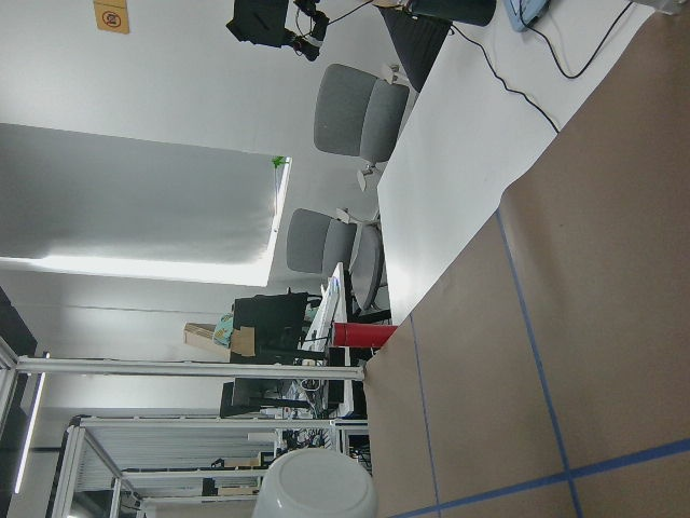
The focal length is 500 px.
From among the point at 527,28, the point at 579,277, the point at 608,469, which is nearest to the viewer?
the point at 608,469

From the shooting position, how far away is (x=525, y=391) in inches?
27.48

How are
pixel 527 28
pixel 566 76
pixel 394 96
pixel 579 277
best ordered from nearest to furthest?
pixel 579 277 → pixel 566 76 → pixel 527 28 → pixel 394 96

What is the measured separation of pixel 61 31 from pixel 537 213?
2.757 metres

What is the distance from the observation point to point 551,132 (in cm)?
85.2

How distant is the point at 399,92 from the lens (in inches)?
92.94

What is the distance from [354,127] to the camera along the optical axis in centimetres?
252.6

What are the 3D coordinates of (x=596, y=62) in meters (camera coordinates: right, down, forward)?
(0.380, -0.296, 0.755)

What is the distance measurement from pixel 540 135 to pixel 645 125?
0.366 m

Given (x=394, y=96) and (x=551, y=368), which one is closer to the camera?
(x=551, y=368)

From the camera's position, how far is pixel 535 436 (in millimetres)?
670

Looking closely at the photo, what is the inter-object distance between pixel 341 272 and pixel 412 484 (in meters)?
1.353

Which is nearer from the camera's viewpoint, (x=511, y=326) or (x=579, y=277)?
(x=579, y=277)

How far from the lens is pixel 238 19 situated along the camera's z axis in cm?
115.3

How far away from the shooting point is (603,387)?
558 mm

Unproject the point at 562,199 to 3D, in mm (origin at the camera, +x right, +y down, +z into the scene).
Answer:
(281, -76, 648)

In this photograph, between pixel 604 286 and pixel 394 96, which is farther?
pixel 394 96

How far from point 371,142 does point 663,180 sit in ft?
6.785

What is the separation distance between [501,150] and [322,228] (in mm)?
2245

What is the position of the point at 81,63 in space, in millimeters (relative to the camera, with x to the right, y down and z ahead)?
(-1439, -1055, 2701)

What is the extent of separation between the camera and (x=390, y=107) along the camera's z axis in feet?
7.848

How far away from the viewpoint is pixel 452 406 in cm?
90.8

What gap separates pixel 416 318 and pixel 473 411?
0.990 ft
